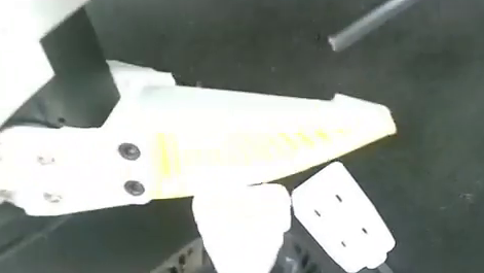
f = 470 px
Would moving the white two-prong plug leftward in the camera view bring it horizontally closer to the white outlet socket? No
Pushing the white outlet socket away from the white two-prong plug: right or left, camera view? Right
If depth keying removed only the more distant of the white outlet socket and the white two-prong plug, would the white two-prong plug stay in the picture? Yes
